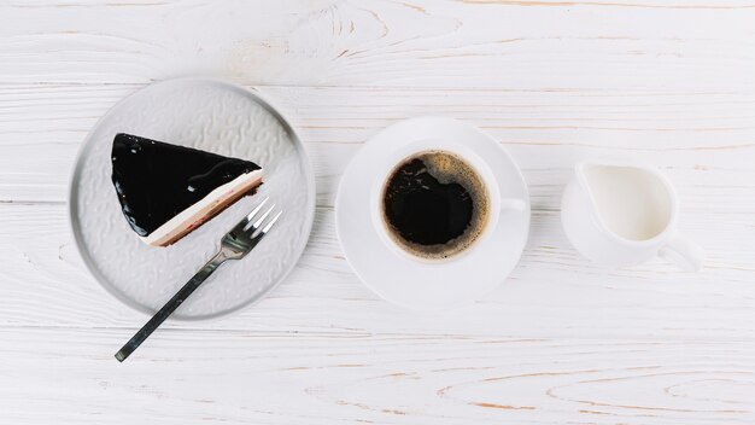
**Question:** Give the 3D distance separating the silver fork at (226, 252) and the white saucer at (408, 269). Roughly is fine. Write numbers in words.
**Answer:** Fourteen centimetres

**Question:** Check whether the distance from the camera to the spot at (736, 268) is below 40 centimetres.
**Answer:** No

**Question:** Does the spot at (241, 30) sit beyond the 160 centimetres mark from the camera?
**Answer:** No

**Question:** please estimate depth for the white creamer jug at (625, 215)
Roughly is fine. Write numbers in words.
**Answer:** Seventy-eight centimetres

**Question:** The white saucer at (408, 269) is less than 200 centimetres from camera, true?
**Answer:** Yes

**Question:** What is the distance between the camera and the white ceramic plate at (185, 257)? Roughly is fine. Write numbers in words.
**Answer:** Eighty-one centimetres

